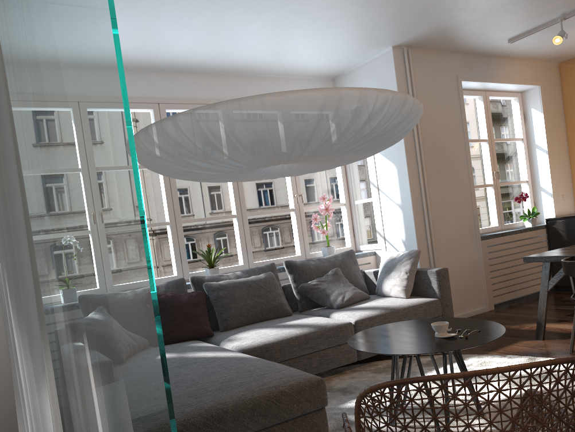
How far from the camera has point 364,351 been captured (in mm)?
2572

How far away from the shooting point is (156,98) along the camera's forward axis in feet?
15.6

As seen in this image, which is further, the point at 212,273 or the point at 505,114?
the point at 505,114

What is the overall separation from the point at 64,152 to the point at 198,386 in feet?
5.08

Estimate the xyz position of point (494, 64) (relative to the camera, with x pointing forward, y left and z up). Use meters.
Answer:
(5.88, -2.34, 1.70)

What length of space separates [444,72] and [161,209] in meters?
51.2

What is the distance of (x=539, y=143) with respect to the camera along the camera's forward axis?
6352 mm

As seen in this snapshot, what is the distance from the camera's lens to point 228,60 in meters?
4.84

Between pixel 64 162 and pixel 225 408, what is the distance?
1372mm

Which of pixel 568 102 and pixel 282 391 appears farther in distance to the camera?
pixel 568 102

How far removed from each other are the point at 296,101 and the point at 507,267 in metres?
4.66

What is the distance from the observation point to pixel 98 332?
1154 millimetres

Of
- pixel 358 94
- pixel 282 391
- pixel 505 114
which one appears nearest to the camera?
pixel 358 94

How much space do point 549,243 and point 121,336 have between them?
619 cm

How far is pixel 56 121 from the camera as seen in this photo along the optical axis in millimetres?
1280

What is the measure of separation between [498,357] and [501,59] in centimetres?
374

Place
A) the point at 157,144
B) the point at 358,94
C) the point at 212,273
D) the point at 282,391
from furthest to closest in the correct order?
the point at 212,273 > the point at 282,391 > the point at 157,144 > the point at 358,94

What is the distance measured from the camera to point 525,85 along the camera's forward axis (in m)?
6.17

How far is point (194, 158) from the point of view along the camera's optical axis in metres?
2.21

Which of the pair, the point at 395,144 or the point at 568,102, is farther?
the point at 568,102

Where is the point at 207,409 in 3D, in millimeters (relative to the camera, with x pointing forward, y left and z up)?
(2162, 350, -842)

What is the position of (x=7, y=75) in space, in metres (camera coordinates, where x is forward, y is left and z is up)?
(2.20, 1.18, 0.59)

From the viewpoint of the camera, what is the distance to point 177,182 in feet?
179
